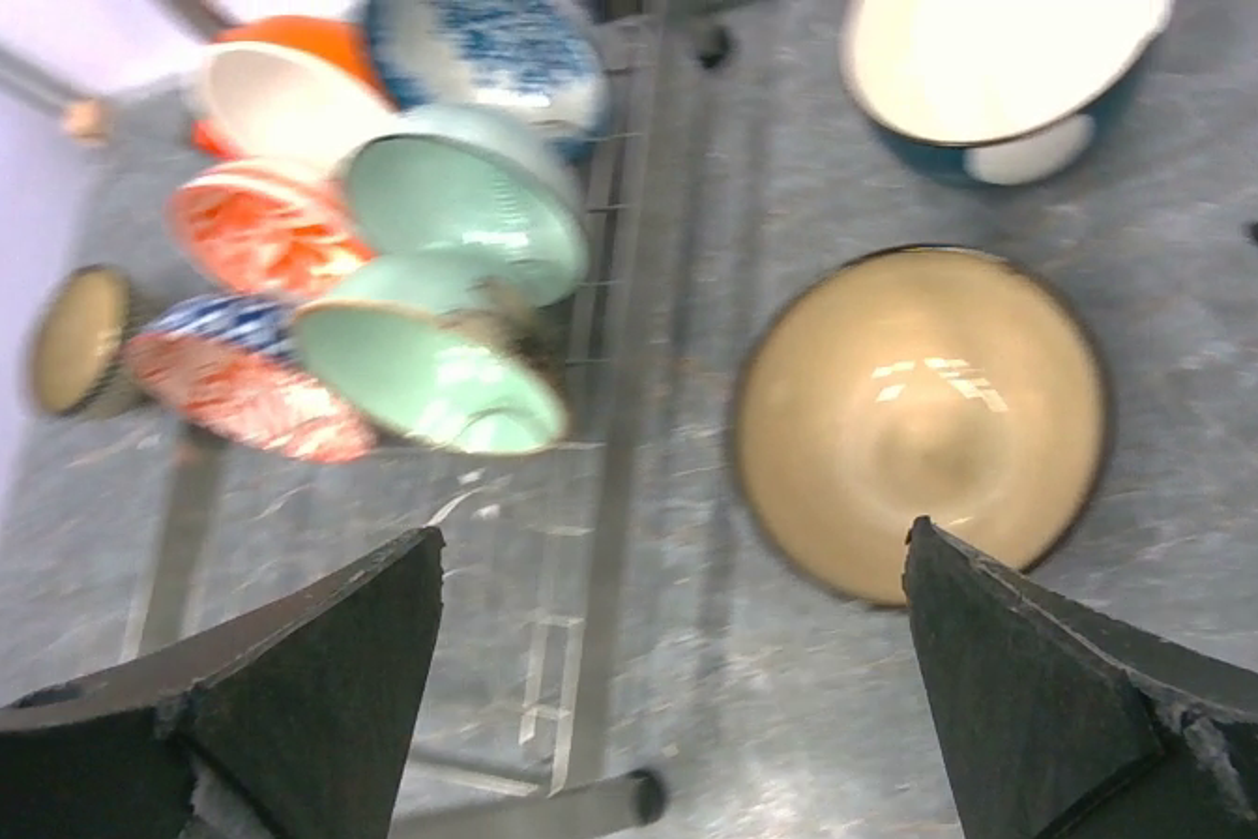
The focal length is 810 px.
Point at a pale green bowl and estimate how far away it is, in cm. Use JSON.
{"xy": [461, 388], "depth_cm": 38.4}
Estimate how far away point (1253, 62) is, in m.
0.314
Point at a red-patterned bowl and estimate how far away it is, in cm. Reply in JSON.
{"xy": [263, 403], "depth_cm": 44.5}
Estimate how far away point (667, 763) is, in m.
0.356
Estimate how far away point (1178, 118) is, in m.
0.321
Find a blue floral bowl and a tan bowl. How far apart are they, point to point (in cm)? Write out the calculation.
Blue floral bowl: pixel (500, 55), depth ≈ 41.0 cm
Tan bowl: pixel (925, 392), depth ≈ 32.7 cm
Difference across the image ≈ 26.1 cm
Depth difference = 41.0 − 32.7 = 8.3 cm
Total distance = √(difference across the image² + depth difference²) = √(26.1² + 8.3²) = 27.4 cm
